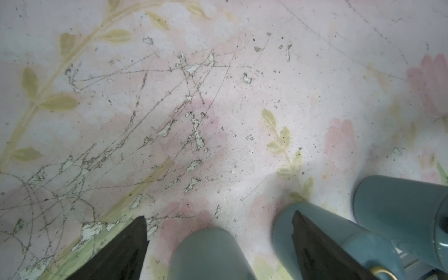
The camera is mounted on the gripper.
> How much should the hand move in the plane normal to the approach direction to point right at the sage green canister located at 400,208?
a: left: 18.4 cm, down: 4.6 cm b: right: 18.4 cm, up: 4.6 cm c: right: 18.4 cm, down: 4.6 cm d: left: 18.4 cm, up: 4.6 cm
c
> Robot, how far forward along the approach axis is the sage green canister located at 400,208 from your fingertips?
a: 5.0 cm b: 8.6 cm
a
